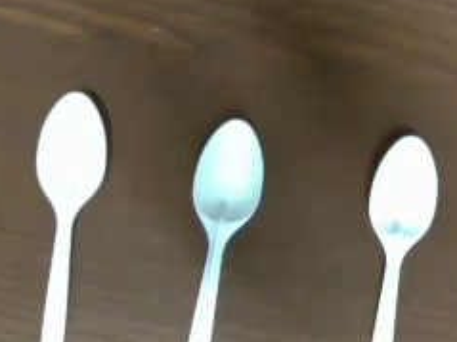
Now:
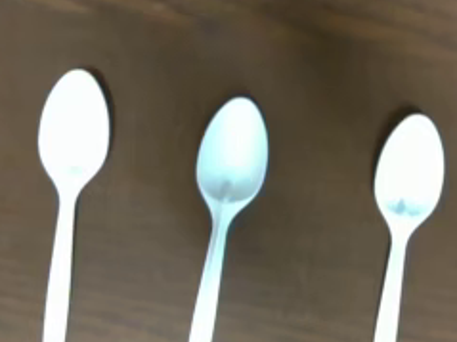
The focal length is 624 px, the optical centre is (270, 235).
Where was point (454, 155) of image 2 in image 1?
[447, 175]
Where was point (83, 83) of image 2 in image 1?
[80, 105]
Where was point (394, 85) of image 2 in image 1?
[388, 106]
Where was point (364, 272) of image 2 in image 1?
[359, 292]
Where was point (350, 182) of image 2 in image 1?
[345, 203]
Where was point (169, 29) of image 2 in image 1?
[166, 52]
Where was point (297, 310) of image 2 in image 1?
[292, 330]
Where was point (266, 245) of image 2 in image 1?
[262, 265]
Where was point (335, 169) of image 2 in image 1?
[330, 189]
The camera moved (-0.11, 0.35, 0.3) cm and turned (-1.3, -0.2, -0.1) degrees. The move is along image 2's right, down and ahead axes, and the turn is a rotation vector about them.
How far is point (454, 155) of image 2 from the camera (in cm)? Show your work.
Same point in image 1: (447, 175)
Lens distortion: small
Without the rotation = (447, 175) rotated by (1.3, 0.2, 0.1) degrees = (450, 161)
Disparity in y = 161 - 155 = 6 px, too small to triangulate
Estimated depth ≈ 35.6 cm
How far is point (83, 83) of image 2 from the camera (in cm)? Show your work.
Same point in image 1: (80, 105)
Lens distortion: small
Without the rotation = (80, 105) rotated by (1.3, 0.2, 0.1) degrees = (82, 90)
Disparity in y = 90 - 83 = 7 px, too small to triangulate
Estimated depth ≈ 33.4 cm
